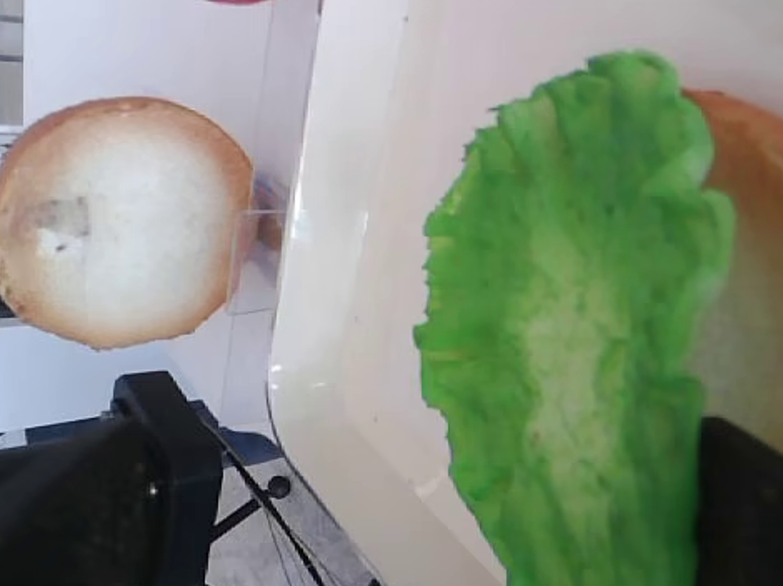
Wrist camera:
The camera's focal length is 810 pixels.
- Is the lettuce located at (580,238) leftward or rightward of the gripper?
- Right, I think.
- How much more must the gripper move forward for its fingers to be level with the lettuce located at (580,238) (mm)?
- It's 11 mm.
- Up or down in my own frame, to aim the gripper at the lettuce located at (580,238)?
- Go up.
